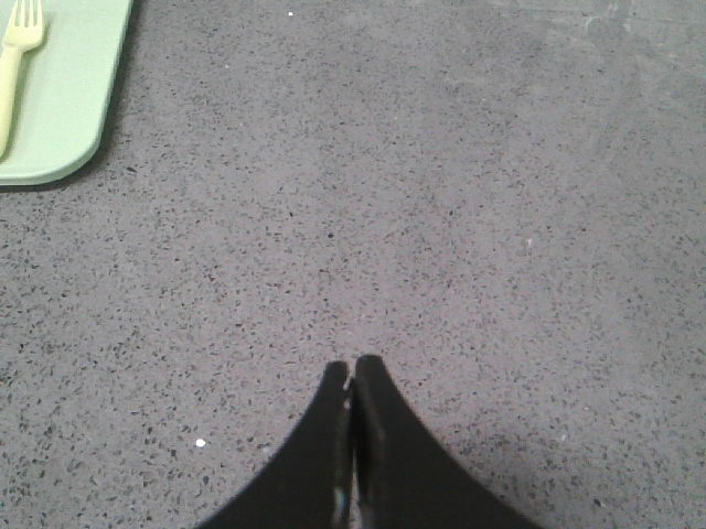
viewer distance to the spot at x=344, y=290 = 28.3 cm
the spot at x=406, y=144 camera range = 35.2 cm
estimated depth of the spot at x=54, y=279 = 27.5 cm
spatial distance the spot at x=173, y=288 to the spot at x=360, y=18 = 27.7 cm
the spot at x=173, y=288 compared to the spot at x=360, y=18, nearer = The spot at x=173, y=288
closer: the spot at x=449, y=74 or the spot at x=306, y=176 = The spot at x=306, y=176
